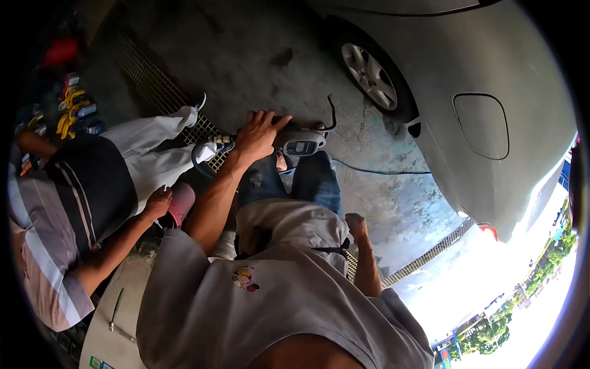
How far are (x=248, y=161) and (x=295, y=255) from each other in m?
0.228

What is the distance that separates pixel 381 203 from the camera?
147.1cm

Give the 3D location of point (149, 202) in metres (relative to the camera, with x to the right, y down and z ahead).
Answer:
(-0.483, 0.041, 0.481)

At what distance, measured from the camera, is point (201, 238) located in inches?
12.86

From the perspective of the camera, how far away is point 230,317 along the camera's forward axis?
182 mm

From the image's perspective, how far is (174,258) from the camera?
23.7cm

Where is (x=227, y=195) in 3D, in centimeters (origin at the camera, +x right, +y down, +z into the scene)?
(-14.6, 1.3, 38.3)

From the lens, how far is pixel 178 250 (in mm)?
253

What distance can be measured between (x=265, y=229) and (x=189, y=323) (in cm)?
31.4

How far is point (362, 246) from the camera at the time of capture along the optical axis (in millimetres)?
557

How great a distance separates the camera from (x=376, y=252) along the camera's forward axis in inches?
73.67

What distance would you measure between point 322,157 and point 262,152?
1.253 feet

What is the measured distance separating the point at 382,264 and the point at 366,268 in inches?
73.44

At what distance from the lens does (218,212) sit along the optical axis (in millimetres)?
365

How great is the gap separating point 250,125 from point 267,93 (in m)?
0.806

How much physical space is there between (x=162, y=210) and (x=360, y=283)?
25.50 inches

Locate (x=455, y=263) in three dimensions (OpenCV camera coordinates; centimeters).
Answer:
(247.7, 114.4, 197.1)

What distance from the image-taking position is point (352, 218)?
647 millimetres
